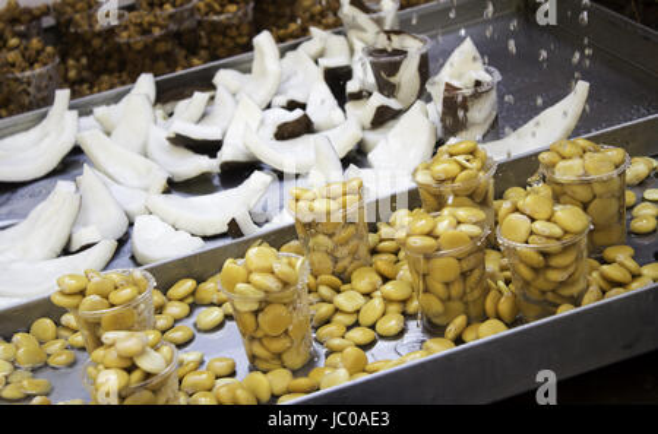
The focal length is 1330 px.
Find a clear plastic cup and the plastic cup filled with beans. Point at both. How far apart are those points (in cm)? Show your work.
Clear plastic cup: pixel (285, 326), depth ≈ 88.5 cm
Plastic cup filled with beans: pixel (544, 249), depth ≈ 87.3 cm
Offset across the image ≈ 17.8 cm
Depth offset = 88.5 - 87.3 = 1.2 cm
Total distance = √(offset across the image² + depth offset²) = √(17.8² + 1.2²) = 17.8 cm
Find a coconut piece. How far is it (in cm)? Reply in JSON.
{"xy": [209, 206], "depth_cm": 115.7}
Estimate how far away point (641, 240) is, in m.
1.00
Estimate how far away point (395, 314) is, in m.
0.94
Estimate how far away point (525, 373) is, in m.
0.86
